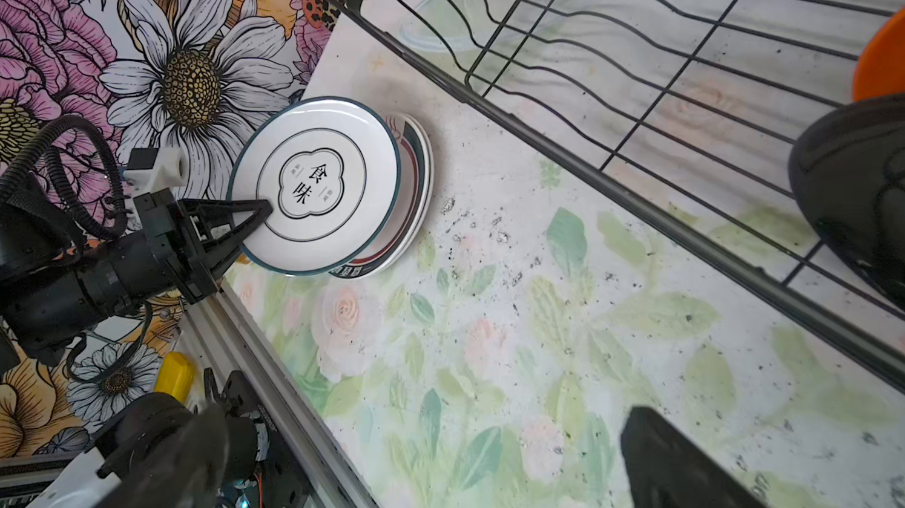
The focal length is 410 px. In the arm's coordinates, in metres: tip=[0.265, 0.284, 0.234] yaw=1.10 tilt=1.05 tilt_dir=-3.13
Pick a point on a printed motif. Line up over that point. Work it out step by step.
Printed motif: at (320, 185)
Spot straight below the gripper: (642, 403)
Error right in the picture ≈ -0.251 m
Error up in the picture ≈ 0.187 m
Picture right, in the arm's axes = (cos(yaw), sin(yaw)) = (cos(1.10), sin(1.10)) = (0.454, 0.891)
Picture up, in the arm's axes = (-sin(yaw), cos(yaw)) = (-0.891, 0.454)
Move = error right × picture right + error up × picture up = -0.251 × (0.454, 0.891) + 0.187 × (-0.891, 0.454) = (-0.281, -0.139) m
New position = tip + move = (0.265, 0.284) + (-0.281, -0.139) = (-0.016, 0.145) m
Distance to move = √((-0.281)² + (-0.139)²) = 0.313 m
Already lined up (within 0.02 m)? 0.313 ≥ 0.02, so no
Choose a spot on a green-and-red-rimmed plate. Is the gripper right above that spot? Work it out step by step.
Green-and-red-rimmed plate: at (419, 185)
Spot straight below the gripper: (642, 403)
Error right in the picture ≈ -0.165 m
Error up in the picture ≈ 0.183 m
Picture right, in the arm's axes = (cos(yaw), sin(yaw)) = (cos(1.10), sin(1.10)) = (0.454, 0.891)
Picture up, in the arm's axes = (-sin(yaw), cos(yaw)) = (-0.891, 0.454)
Move = error right × picture right + error up × picture up = -0.165 × (0.454, 0.891) + 0.183 × (-0.891, 0.454) = (-0.238, -0.064) m
New position = tip + move = (0.265, 0.284) + (-0.238, -0.064) = (0.027, 0.220) m
Distance to move = √((-0.238)² + (-0.064)²) = 0.246 m
Lined up (within 0.02 m)? 0.246 ≥ 0.02, so no
